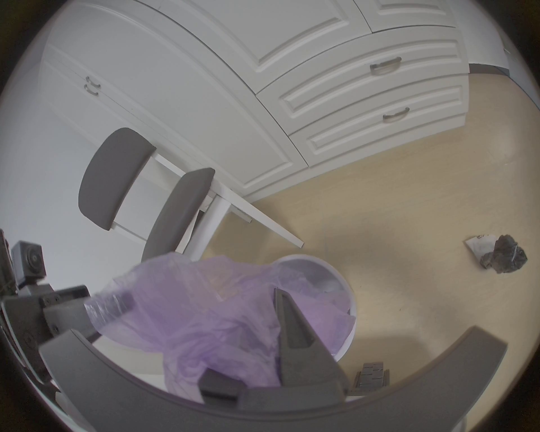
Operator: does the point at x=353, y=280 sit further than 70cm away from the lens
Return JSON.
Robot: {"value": false}
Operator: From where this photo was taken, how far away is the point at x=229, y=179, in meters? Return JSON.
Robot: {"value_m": 0.714}
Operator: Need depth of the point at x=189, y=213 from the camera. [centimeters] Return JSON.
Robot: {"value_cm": 25.4}
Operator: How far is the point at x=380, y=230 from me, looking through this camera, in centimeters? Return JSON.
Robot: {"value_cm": 39.6}
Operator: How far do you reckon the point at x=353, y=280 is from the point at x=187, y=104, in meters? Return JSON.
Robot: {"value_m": 0.795}
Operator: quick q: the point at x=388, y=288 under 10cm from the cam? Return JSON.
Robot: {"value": false}
